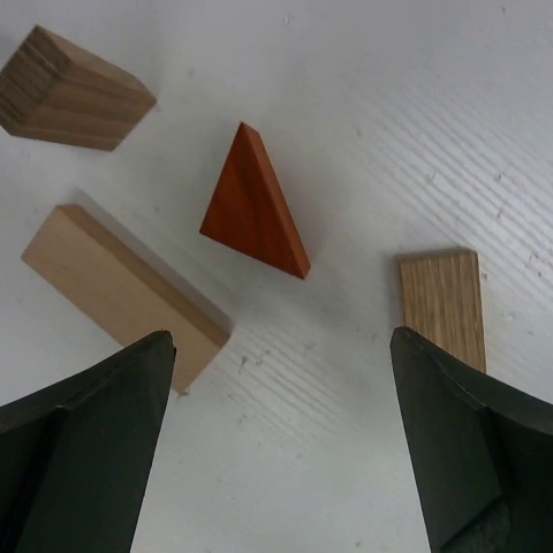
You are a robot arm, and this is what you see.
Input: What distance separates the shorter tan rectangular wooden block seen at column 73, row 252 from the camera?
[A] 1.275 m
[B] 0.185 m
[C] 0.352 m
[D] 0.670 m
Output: [B]
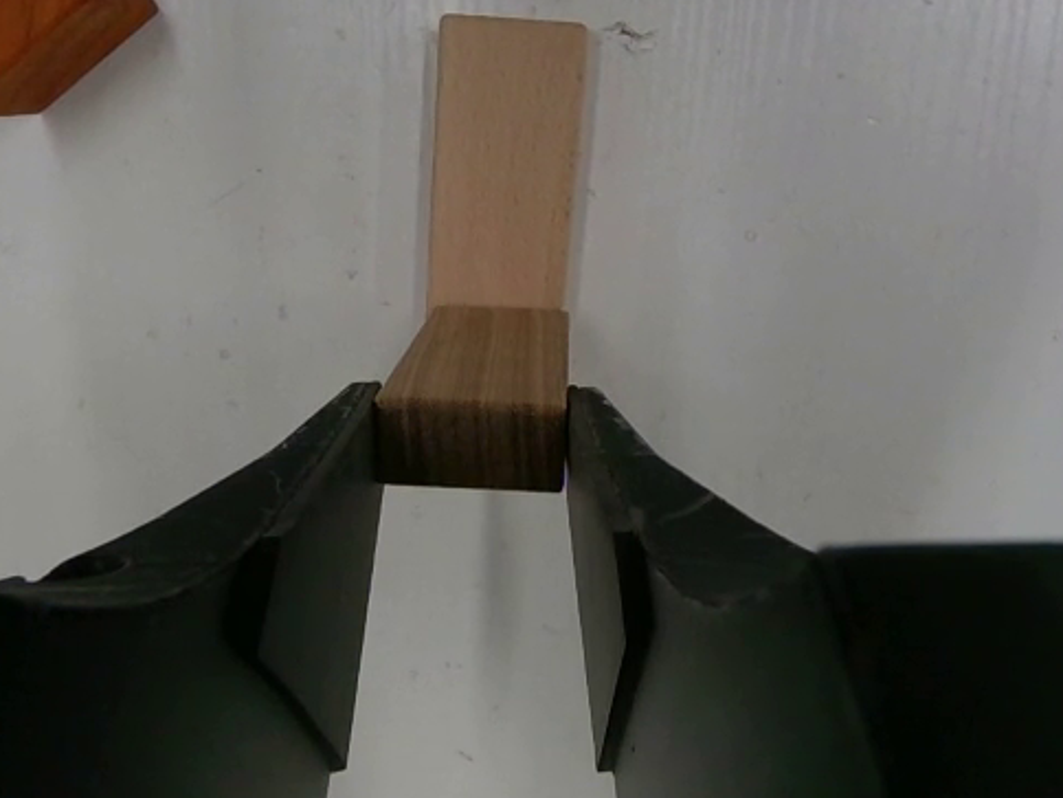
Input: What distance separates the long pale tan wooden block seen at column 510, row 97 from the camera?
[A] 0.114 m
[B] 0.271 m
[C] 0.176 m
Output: [C]
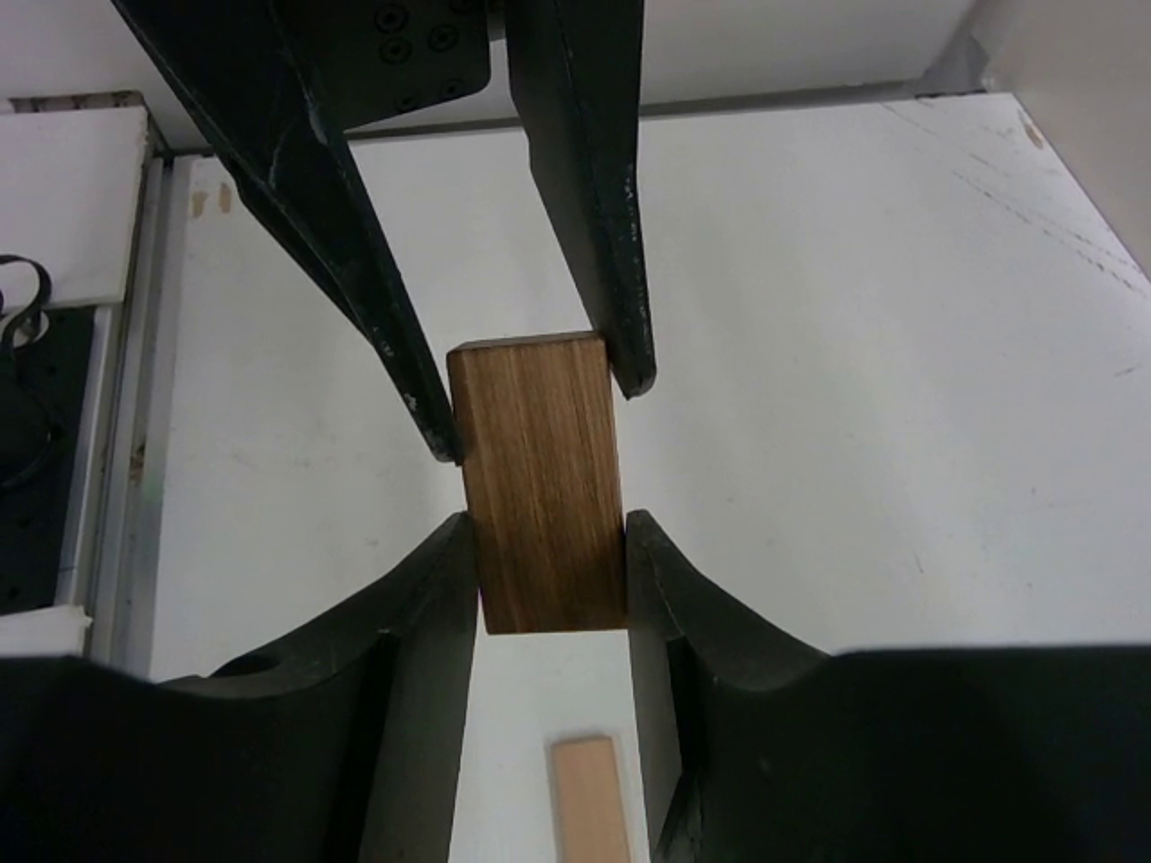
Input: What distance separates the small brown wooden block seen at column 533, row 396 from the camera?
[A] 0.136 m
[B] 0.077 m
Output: [A]
